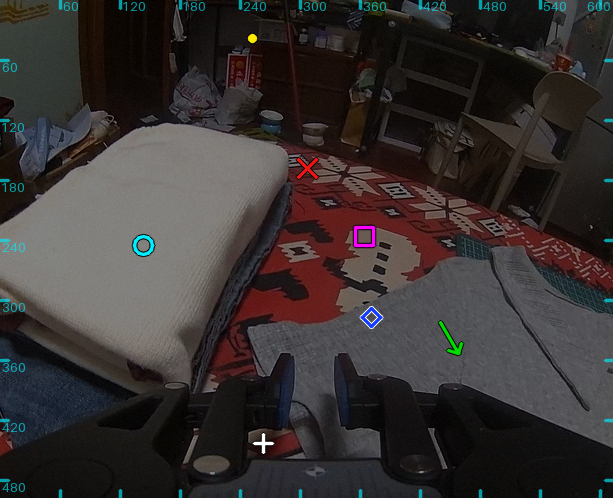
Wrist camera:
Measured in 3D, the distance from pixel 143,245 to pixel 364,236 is 21 centimeters.
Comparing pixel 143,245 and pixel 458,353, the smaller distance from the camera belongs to pixel 143,245.
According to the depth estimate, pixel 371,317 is 24 centimeters from the camera.
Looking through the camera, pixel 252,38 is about 191 centimeters away.
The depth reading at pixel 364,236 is 32 centimeters.
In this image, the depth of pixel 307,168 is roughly 41 centimeters.
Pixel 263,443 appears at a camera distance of 16 centimeters.
